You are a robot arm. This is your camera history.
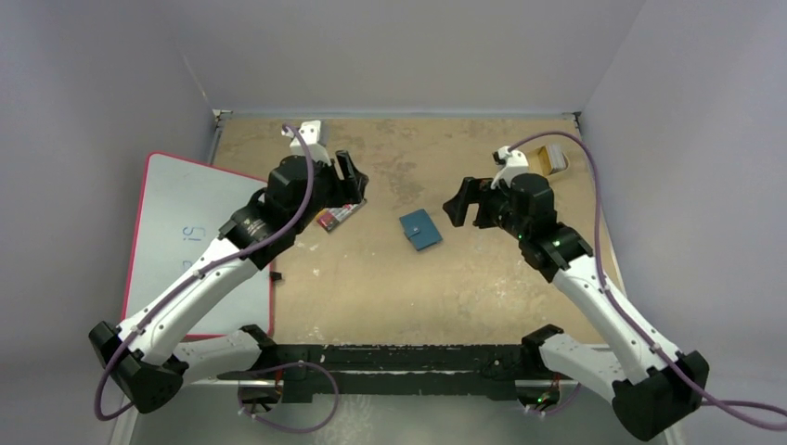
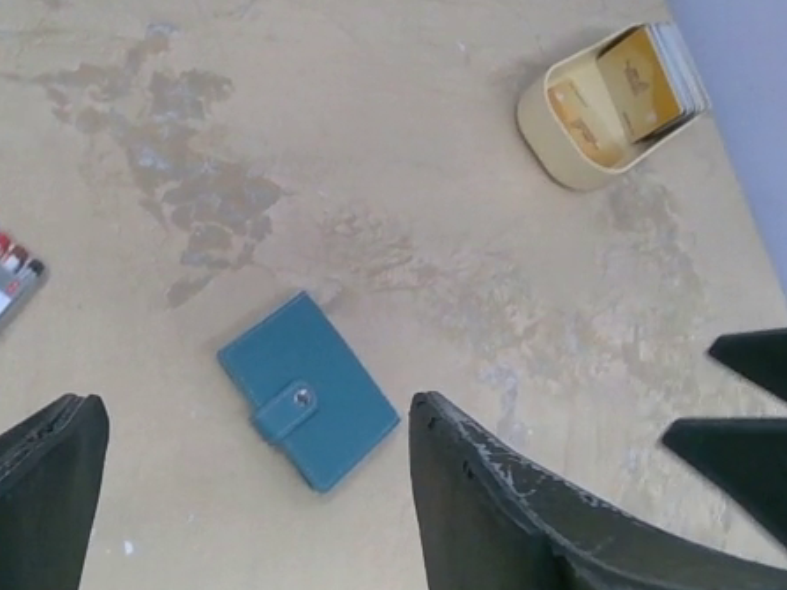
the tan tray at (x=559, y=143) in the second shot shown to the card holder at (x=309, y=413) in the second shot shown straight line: 31.3 cm
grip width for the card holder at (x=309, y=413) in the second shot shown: 10.2 cm
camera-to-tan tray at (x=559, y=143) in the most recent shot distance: 59.9 cm
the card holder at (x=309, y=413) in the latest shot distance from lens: 45.0 cm
